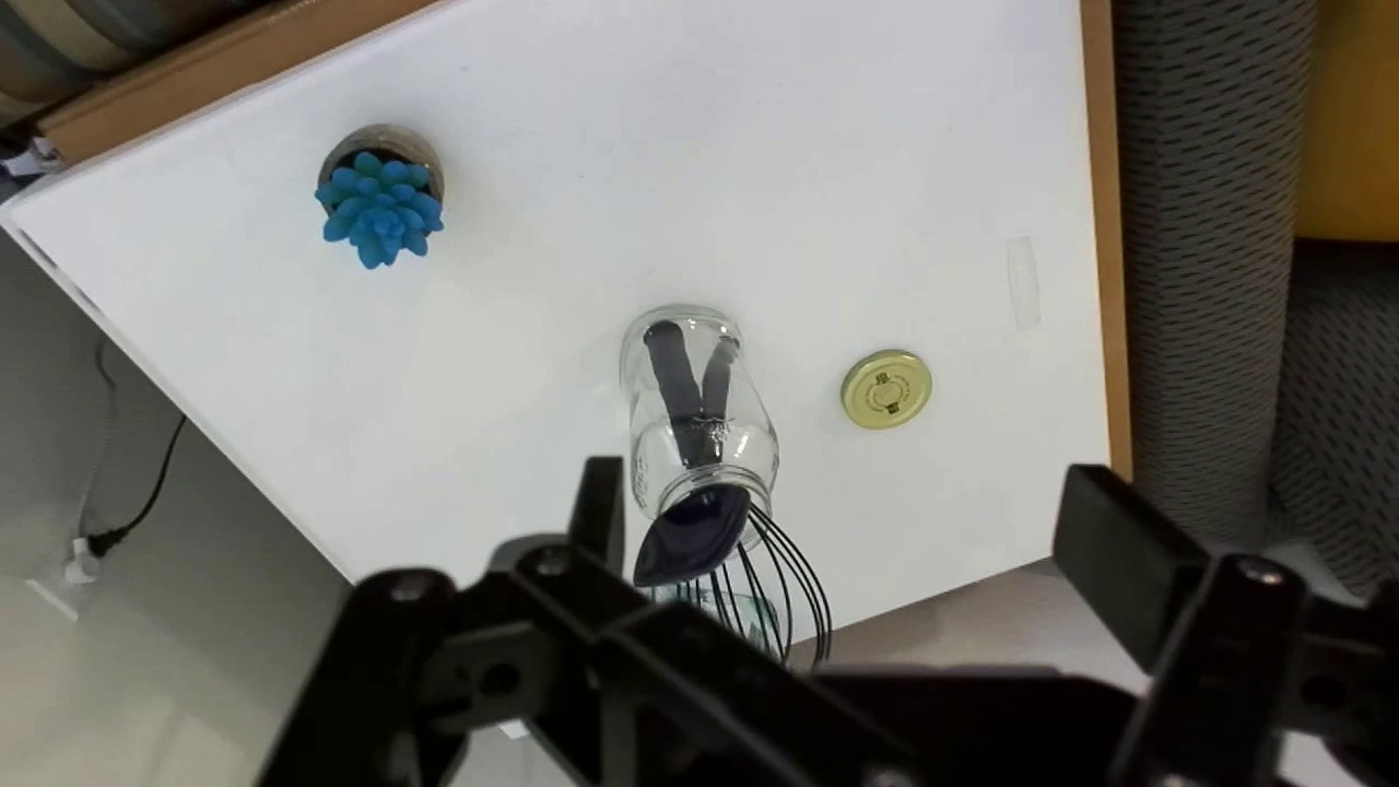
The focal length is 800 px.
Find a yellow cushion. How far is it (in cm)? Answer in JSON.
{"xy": [1348, 192], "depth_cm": 66.9}
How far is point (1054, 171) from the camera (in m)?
0.507
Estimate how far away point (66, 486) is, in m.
0.863
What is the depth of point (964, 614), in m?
0.959
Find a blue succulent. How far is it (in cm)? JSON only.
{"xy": [386, 214], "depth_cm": 39.2}
